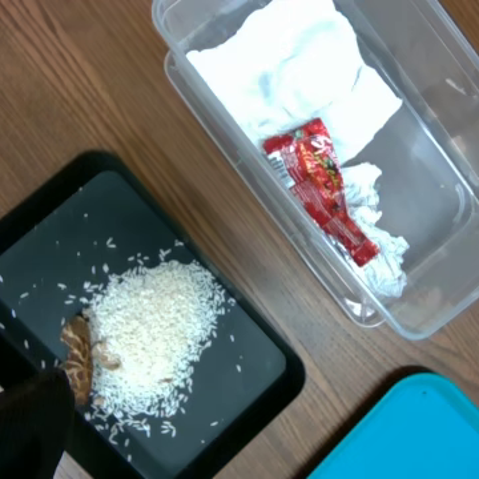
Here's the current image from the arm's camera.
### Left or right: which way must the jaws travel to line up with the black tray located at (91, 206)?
left

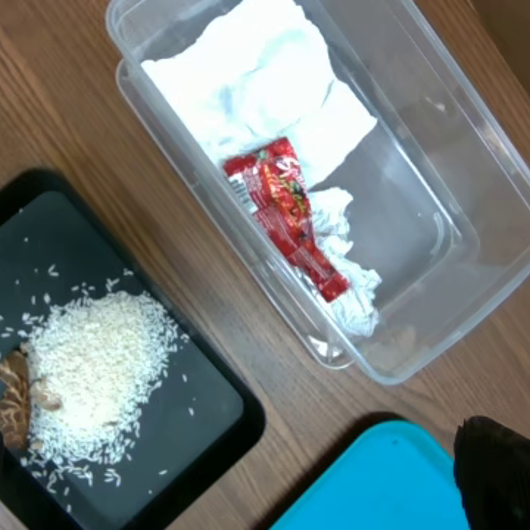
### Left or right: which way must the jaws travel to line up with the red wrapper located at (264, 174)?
right

